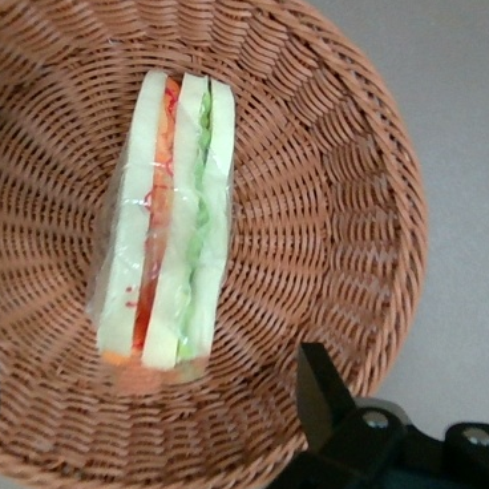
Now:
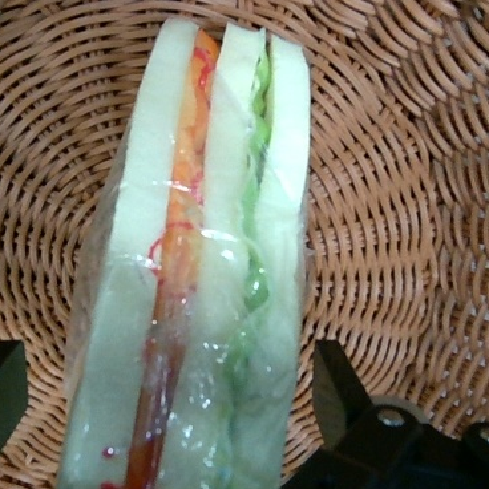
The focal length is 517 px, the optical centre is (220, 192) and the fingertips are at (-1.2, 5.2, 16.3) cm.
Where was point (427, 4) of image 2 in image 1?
[301, 60]
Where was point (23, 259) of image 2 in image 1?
[56, 228]
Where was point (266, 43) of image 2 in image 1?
[208, 84]
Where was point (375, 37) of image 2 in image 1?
[278, 79]
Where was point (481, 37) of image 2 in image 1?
[331, 78]
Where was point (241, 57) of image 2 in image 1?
[193, 93]
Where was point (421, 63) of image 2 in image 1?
[305, 94]
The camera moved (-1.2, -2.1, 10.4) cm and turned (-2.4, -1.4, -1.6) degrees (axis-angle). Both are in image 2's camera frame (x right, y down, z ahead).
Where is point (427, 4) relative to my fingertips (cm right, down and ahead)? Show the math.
In image 1: (301, 60)
Lens distortion: small
Corrected for the turn = (301, 60) rotated by (2.4, 1.4, 1.6) degrees = (319, 39)
Shift in x = 319 - 427 = -108 px
Pixels from centre = 319 - 220 = 99 px
Depth = (focal length × move right - pixels from centre × move ahead) / shift = (517 × (-1.2) - 99 × 10.4) / (-108) = (-620.4 - 1029.6) / (-108) = -1650 / (-108) = 15.3 cm
Right of the camera = (x - centre x) × depth / focal length = (427 - 220) × 15.3 / 517 = 6.1 cm
Down from the camera = (y - centre y) × depth / focal length = (4 - 192) × 15.3 / 517 = -5.6 cm
From the fingertips = (right, down, depth) - fingertips = (6.1, -5.6, 15.3) - (-1.2, 5.2, 16.3) = (7.3, -10.8, -1.0) cm
Between the fingers? no
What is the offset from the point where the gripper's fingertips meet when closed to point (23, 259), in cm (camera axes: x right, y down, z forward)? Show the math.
In image 1: (56, 228)
Lens distortion: small
Corrected for the turn = (56, 228) rotated by (2.4, 1.4, 1.6) degrees = (69, 202)
Shift in y = 202 - 259 = -57 px
Pixels from centre = 202 - 192 = 10 px
Depth = (focal length × move down - pixels from centre × move ahead) / shift = (517 × (-2.1) - 10 × 10.4) / (-57) = (-1085.7 - 104) / (-57) = -1189.7 / (-57) = 20.9 cm
Right of the camera = (x - centre x) × depth / focal length = (23 - 220) × 20.9 / 517 = -8.0 cm
Down from the camera = (y - centre y) × depth / focal length = (259 - 192) × 20.9 / 517 = 2.7 cm
From the fingertips = (right, down, depth) - fingertips = (-8.0, 2.7, 20.9) - (-1.2, 5.2, 16.3) = (-6.8, -2.5, 4.6) cm
Between the fingers? no
